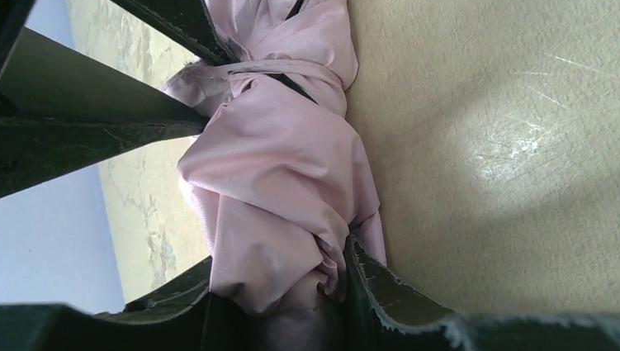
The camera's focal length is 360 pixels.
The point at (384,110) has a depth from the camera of 132mm.
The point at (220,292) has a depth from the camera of 82mm.
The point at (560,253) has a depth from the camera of 94mm.
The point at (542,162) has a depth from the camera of 95mm.
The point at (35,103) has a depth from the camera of 88mm.
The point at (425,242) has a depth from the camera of 126mm.
